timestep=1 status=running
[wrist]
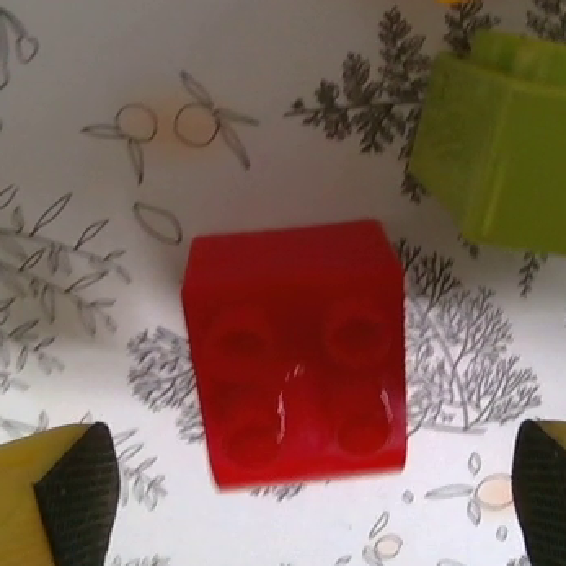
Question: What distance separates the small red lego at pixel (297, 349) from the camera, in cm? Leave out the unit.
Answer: 9.1

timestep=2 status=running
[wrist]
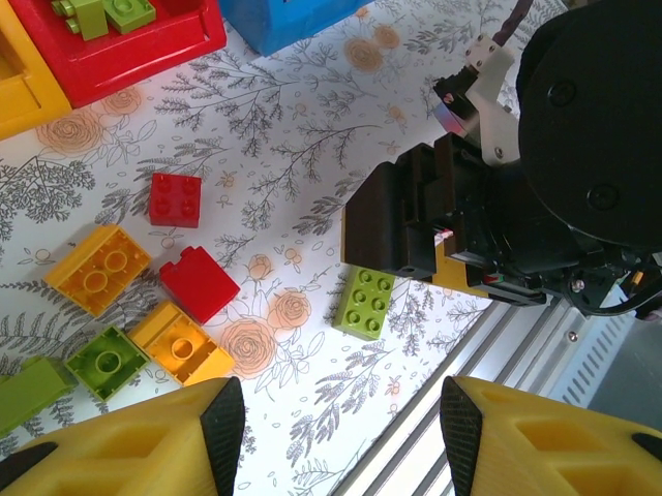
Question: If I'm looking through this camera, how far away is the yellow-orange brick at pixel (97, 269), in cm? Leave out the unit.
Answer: 23.4

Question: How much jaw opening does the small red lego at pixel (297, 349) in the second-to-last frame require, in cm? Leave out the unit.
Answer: 3.0

